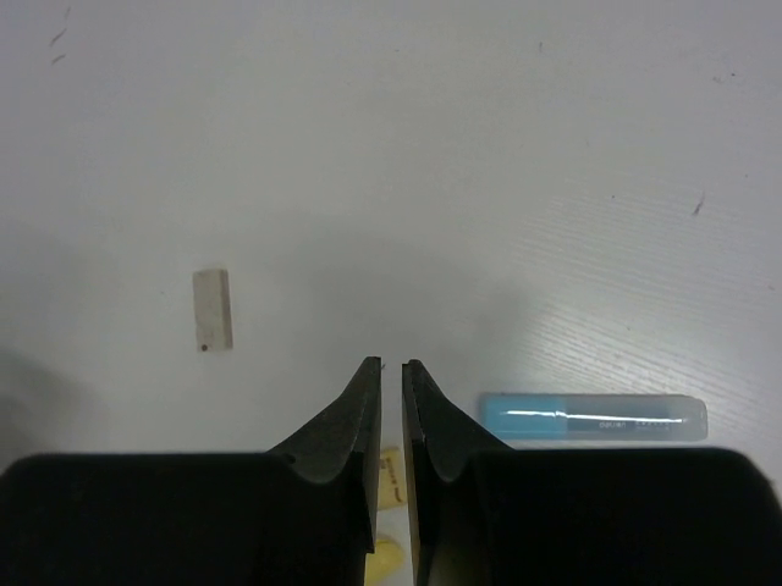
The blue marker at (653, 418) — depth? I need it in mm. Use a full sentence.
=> The depth of the blue marker at (653, 418) is 256 mm.
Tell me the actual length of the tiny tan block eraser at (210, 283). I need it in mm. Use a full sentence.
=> The longest side of the tiny tan block eraser at (210, 283) is approximately 55 mm.
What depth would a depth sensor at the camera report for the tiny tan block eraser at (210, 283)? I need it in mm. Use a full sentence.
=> The camera depth at the tiny tan block eraser at (210, 283) is 327 mm.
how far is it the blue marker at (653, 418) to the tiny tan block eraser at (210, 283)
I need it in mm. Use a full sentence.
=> As the crow flies, the blue marker at (653, 418) to the tiny tan block eraser at (210, 283) is 284 mm.
